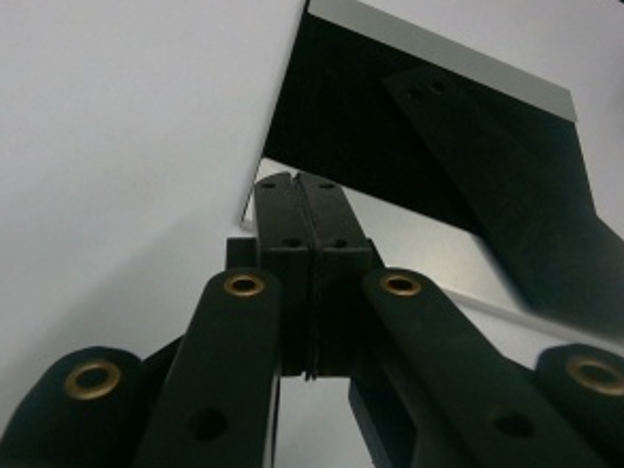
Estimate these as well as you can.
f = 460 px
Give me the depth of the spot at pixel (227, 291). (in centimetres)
around 7.4 cm
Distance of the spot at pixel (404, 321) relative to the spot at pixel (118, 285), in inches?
around 3.9 in
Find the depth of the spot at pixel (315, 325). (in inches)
around 3.4 in
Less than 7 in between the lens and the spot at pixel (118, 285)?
yes
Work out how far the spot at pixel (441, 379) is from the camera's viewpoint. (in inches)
around 2.3 in
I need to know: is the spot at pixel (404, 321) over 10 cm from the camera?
no
